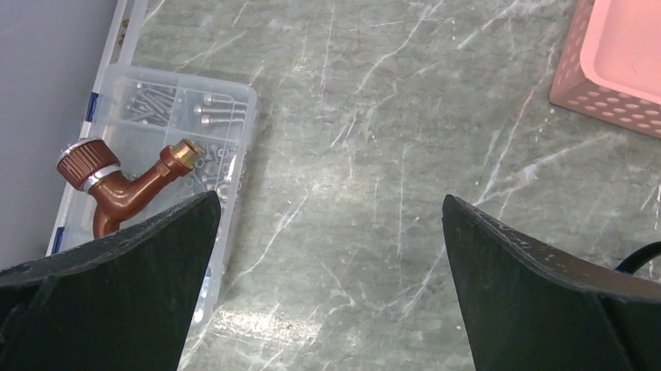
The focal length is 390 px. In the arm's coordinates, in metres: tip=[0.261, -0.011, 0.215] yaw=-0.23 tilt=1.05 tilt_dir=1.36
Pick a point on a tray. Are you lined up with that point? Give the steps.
Tray: pixel (642, 71)
Where the gripper would land if lowered straight down: (345, 214)
Gap right in the image ~ 0.268 m
Gap up in the image ~ 0.131 m
Image right, in the arm's axes = (cos(yaw), sin(yaw)) = (cos(-0.23), sin(-0.23)) = (0.974, -0.228)
Image up, in the arm's axes = (-sin(yaw), cos(yaw)) = (0.228, 0.974)
Move = gap right * image right + gap up * image up = 0.268 * (0.974, -0.228) + 0.131 * (0.228, 0.974) = (0.291, 0.066) m
Target = tip + move = (0.261, -0.011) + (0.291, 0.066) = (0.552, 0.055) m
Distance to move = sqrt(0.291**2 + 0.066**2) = 0.298 m
Lined up (within 0.02 m)? 0.298 >= 0.02, so no
